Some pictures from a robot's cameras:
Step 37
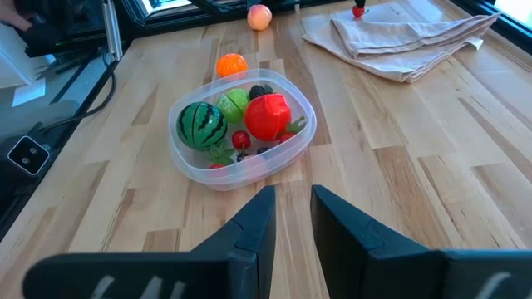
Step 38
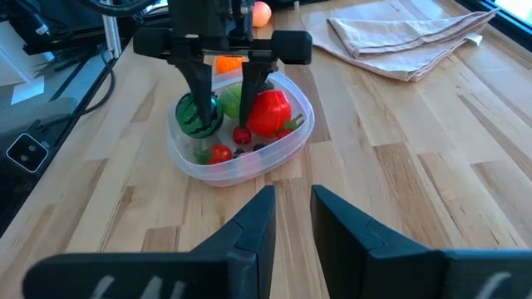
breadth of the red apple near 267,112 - 44mm
